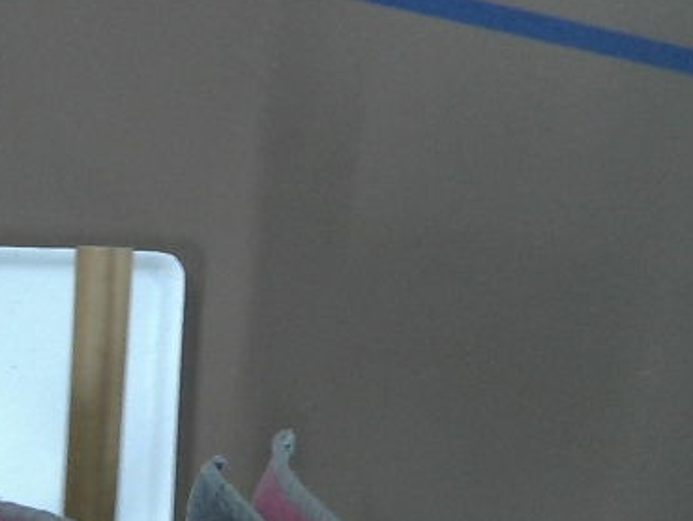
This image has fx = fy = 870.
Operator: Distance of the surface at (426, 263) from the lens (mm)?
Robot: 344 mm from the camera.
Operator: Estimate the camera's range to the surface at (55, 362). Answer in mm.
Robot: About 305 mm.
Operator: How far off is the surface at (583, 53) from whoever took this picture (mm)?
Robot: Somewhere near 359 mm.
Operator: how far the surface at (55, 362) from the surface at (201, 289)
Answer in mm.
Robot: About 60 mm.
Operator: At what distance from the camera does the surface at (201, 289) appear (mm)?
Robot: 321 mm or so.
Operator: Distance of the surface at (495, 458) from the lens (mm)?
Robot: Approximately 352 mm.
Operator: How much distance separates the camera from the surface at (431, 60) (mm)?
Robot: 343 mm from the camera.
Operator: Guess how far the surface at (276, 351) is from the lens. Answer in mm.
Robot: Roughly 328 mm.
